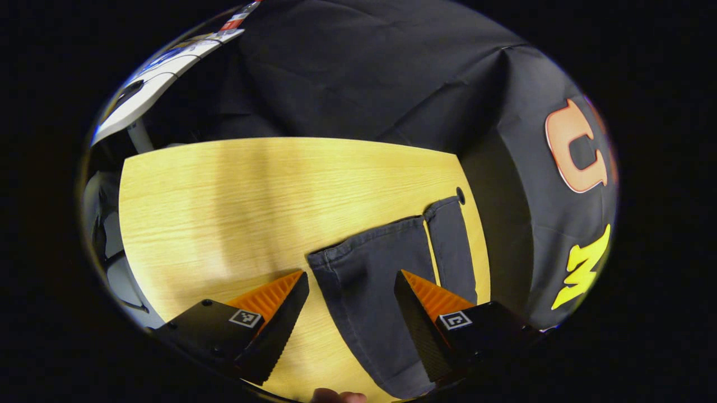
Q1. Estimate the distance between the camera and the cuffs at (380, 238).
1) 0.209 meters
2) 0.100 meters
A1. 1

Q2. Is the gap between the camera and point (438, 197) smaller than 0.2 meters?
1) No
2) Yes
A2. 1

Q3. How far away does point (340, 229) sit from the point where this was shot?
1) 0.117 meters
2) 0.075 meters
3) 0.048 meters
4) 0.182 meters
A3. 4

